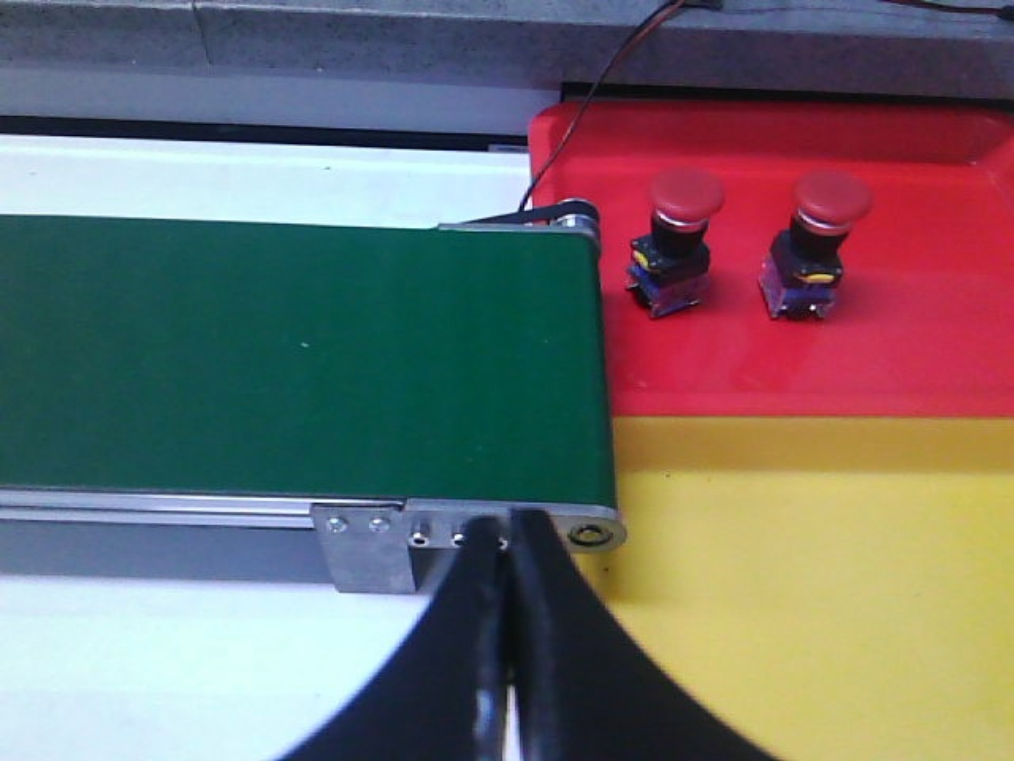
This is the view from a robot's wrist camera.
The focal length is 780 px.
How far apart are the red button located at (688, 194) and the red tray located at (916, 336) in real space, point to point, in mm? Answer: The distance separating the red button located at (688, 194) and the red tray located at (916, 336) is roughly 155 millimeters.
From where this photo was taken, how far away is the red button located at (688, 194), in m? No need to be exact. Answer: The red button located at (688, 194) is at a depth of 0.38 meters.
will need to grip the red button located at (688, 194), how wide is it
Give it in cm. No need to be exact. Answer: For the red button located at (688, 194), the width is 3 centimeters.
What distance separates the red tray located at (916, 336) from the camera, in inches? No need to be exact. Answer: Looking through the camera, the red tray located at (916, 336) is about 17 inches away.
